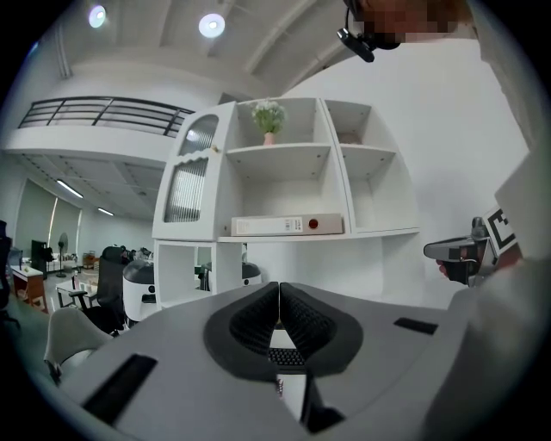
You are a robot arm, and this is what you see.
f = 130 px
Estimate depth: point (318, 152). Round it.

The estimated depth of point (318, 152) from the camera is 43 centimeters.

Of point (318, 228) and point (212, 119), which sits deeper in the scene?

Depth comparison of point (318, 228) and point (212, 119): the farther is point (212, 119).

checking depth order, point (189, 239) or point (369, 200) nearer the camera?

Between point (189, 239) and point (369, 200), the one closer to the camera is point (189, 239).

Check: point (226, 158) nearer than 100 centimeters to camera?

yes

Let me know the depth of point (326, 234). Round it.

Point (326, 234) sits 34 centimeters from the camera.

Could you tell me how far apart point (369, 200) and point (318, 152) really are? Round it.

The distance separating point (369, 200) and point (318, 152) is roughly 39 centimeters.

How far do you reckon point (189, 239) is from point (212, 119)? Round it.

Between point (189, 239) and point (212, 119), the distance is 54 centimeters.

